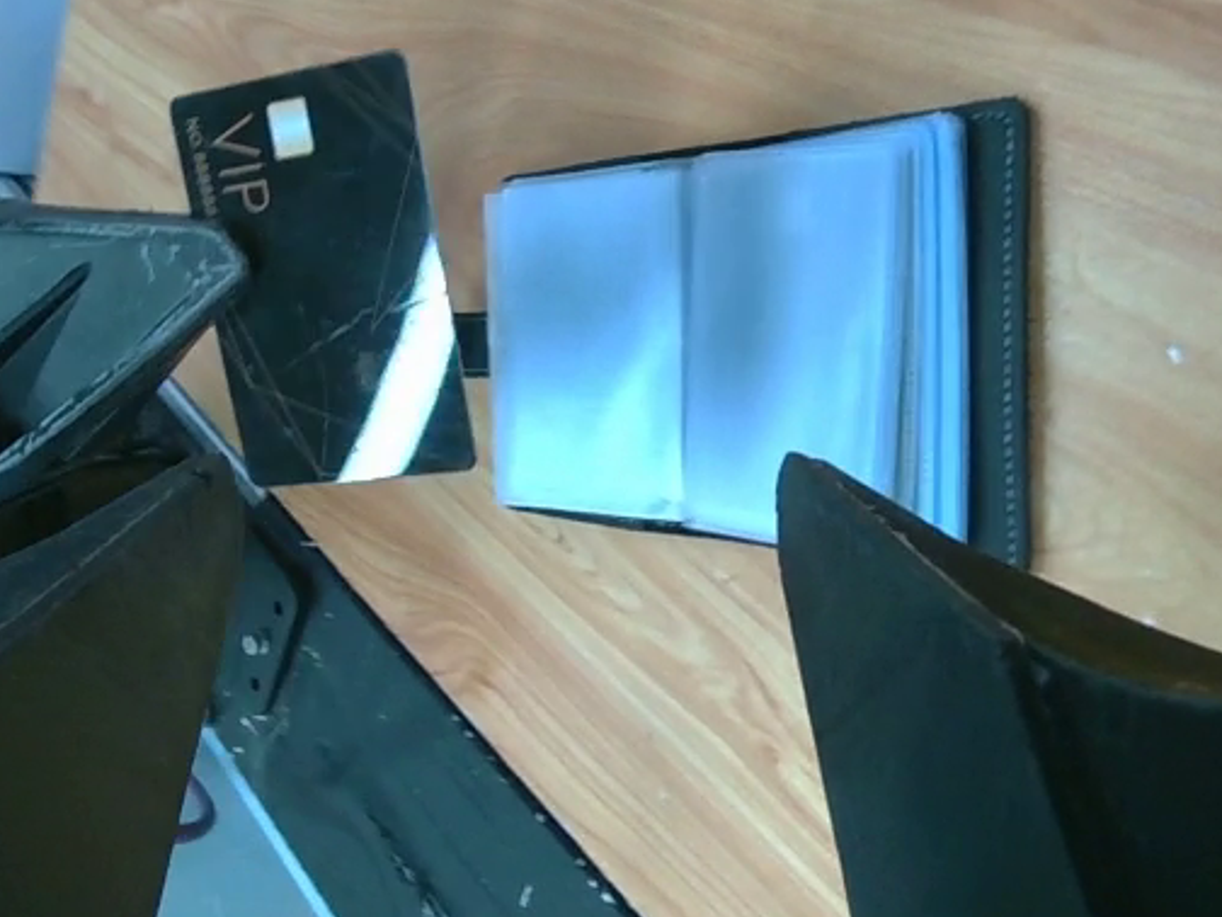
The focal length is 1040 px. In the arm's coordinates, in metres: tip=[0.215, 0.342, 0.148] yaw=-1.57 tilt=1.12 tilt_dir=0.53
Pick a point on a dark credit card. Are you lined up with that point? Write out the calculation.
Dark credit card: pixel (299, 149)
Going straight down, the gripper lands at: (879, 446)
Error right in the picture ≈ -0.067 m
Error up in the picture ≈ 0.062 m
Picture right, in the arm's axes = (cos(yaw), sin(yaw)) = (cos(-1.57), sin(-1.57)) = (0.001, -1.000)
Picture up, in the arm's axes = (-sin(yaw), cos(yaw)) = (1.000, 0.001)
Move = error right × picture right + error up × picture up = -0.067 × (0.001, -1.000) + 0.062 × (1.000, 0.001) = (0.062, 0.067) m
Target = tip + move = (0.215, 0.342) + (0.062, 0.067) = (0.277, 0.409) m
Length of the move = √(0.062² + 0.067²) = 0.091 m
Lined up (within 0.02 m)? 0.091 ≥ 0.02, so no
